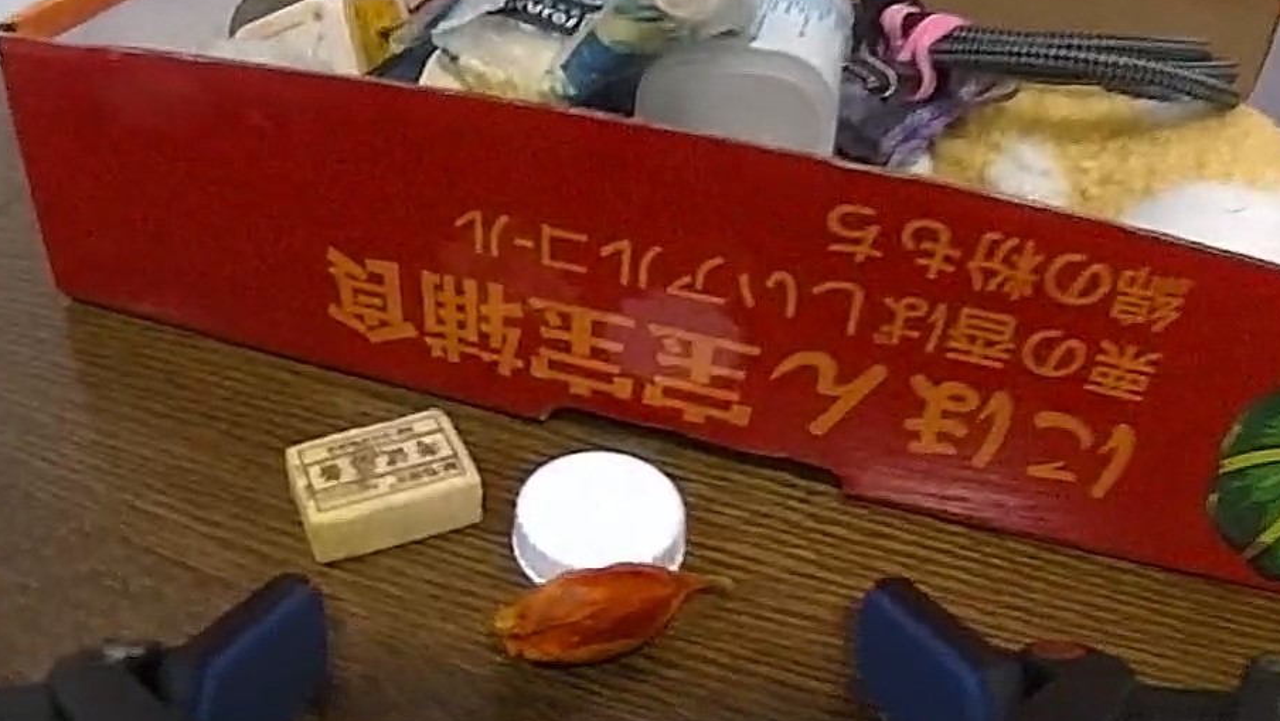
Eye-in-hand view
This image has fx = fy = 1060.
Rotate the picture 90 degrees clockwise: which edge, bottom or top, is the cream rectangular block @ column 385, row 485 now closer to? Top.
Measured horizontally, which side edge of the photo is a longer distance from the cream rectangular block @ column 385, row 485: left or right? Right.
